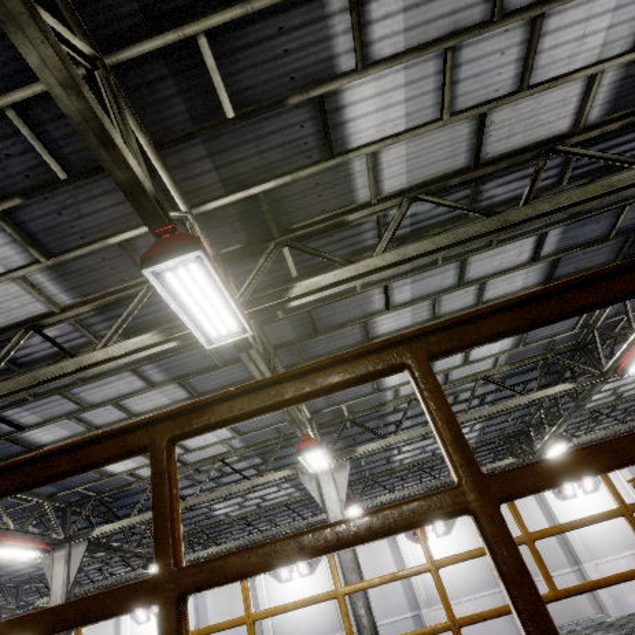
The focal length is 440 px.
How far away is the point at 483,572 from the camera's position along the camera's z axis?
22988 mm

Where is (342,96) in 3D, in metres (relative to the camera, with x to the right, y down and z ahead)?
(0.25, -2.41, 4.73)

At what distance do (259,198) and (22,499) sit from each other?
11473 millimetres

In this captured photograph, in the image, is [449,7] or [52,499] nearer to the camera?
[449,7]

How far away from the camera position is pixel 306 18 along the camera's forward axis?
3.99 metres

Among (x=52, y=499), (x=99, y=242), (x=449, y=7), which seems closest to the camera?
(x=449, y=7)

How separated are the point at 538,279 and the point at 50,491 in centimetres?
1317

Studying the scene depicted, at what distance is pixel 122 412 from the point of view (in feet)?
29.3

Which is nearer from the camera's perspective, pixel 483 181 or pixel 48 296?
pixel 48 296

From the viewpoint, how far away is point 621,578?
4410 millimetres

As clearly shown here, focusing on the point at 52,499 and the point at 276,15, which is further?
the point at 52,499

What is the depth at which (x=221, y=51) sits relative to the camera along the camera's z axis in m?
4.00

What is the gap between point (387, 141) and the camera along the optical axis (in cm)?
530

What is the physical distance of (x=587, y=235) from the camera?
831 centimetres

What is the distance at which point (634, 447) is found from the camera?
53.4 inches

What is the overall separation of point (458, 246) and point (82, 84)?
4317mm

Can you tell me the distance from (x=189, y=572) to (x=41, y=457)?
762mm

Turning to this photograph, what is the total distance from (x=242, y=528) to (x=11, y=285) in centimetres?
1900

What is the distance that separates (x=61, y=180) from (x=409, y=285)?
18.9ft

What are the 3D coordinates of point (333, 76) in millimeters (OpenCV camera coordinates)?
(155, -2518, 4509)

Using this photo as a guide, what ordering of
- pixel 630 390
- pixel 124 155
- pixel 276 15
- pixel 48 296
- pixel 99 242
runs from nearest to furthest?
pixel 124 155
pixel 276 15
pixel 99 242
pixel 48 296
pixel 630 390

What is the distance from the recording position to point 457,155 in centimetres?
588

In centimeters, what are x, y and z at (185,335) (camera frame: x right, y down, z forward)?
(-170, 22, 549)
